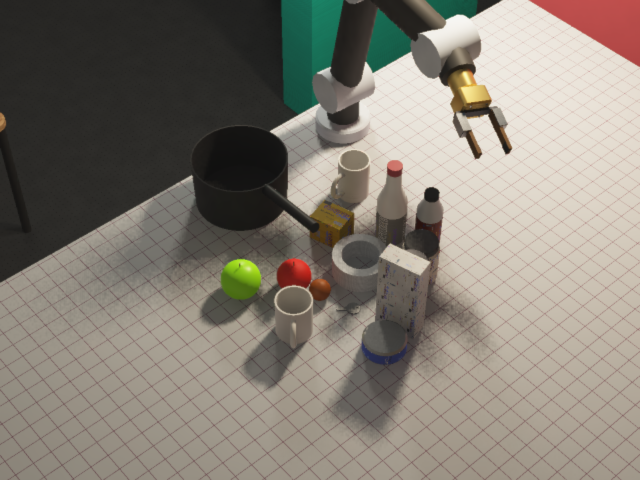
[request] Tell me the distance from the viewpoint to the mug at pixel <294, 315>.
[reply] ~6.9 ft
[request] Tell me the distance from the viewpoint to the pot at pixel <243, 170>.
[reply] ~8.1 ft
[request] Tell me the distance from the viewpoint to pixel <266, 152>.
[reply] ~8.0 ft
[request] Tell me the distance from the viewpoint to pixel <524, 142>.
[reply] ~8.3 ft
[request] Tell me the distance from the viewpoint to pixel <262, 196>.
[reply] ~7.5 ft
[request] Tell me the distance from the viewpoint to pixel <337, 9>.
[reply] ~12.1 ft
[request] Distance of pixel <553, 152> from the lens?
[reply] ~8.3 ft
